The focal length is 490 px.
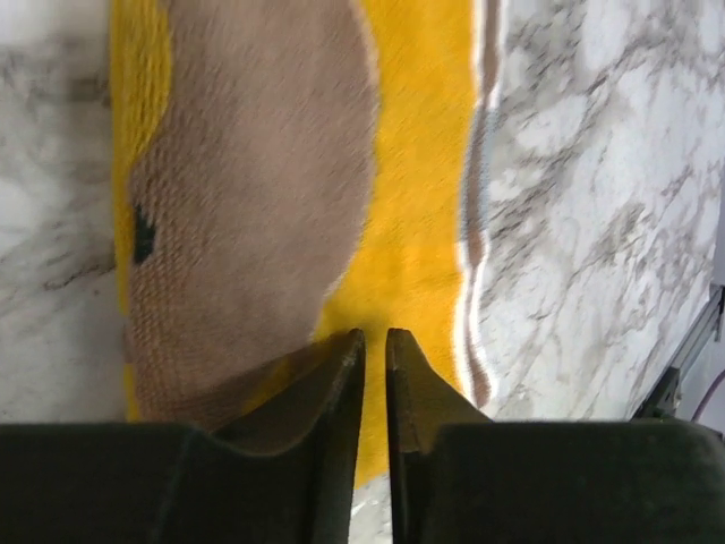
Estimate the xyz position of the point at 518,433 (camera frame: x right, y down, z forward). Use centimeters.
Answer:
(1.1, 1.1, 3.3)

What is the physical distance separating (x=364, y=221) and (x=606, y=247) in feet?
0.783

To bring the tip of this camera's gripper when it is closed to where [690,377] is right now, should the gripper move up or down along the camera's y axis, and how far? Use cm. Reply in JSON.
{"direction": "down", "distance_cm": 11.6}

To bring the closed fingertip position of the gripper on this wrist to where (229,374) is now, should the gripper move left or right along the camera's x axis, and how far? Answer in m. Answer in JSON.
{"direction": "left", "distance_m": 0.037}

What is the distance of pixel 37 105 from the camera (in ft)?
0.321

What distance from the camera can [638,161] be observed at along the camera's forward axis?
337mm

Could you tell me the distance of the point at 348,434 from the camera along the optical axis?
0.408 feet

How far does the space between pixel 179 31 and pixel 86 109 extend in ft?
0.081

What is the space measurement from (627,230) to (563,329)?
0.109 m

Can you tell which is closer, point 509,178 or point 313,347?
point 313,347

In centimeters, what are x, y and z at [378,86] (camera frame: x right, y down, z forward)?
(0.5, -5.3, 14.2)

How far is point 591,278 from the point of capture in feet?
1.016

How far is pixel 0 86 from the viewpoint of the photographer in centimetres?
9.4

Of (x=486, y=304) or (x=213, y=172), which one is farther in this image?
(x=486, y=304)

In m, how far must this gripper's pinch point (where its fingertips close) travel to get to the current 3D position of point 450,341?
0.042

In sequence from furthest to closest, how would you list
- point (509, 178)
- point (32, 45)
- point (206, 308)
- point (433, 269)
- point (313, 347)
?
1. point (509, 178)
2. point (433, 269)
3. point (313, 347)
4. point (206, 308)
5. point (32, 45)

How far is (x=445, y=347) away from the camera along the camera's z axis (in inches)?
7.05

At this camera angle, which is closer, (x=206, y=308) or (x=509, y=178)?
(x=206, y=308)

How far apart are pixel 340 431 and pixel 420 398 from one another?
0.090 ft

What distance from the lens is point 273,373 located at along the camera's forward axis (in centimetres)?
13.3

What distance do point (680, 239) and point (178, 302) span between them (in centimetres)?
49.5

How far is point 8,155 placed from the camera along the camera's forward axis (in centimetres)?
9.6

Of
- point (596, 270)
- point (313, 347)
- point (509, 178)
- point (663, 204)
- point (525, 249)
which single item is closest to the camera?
point (313, 347)

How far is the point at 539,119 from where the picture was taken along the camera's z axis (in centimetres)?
23.0

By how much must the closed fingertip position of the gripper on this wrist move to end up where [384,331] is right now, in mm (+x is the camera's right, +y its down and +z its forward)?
(3, -1, 11)

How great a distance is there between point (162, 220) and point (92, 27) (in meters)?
0.040

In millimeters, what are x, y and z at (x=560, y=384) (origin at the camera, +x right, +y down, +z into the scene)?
(126, 72, 302)
